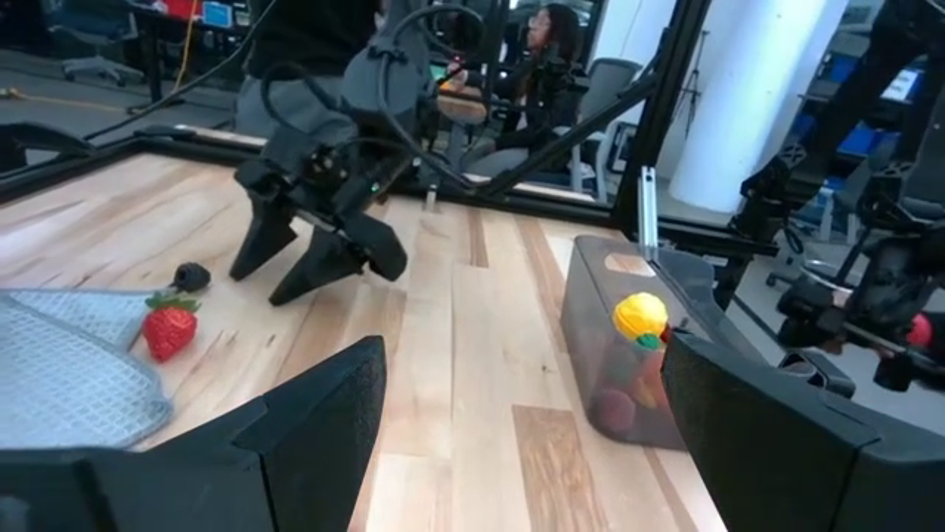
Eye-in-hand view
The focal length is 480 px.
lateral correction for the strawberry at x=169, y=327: left
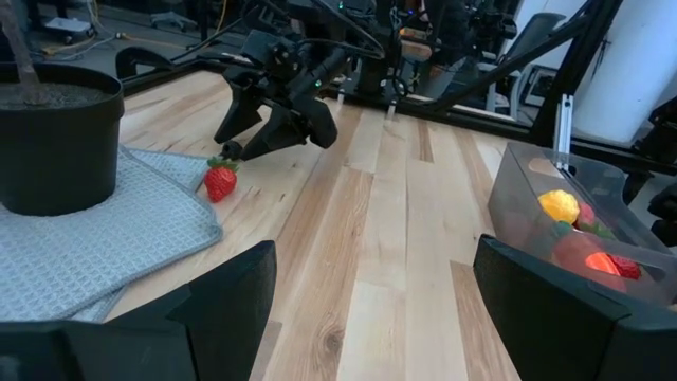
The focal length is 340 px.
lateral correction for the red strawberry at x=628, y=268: right
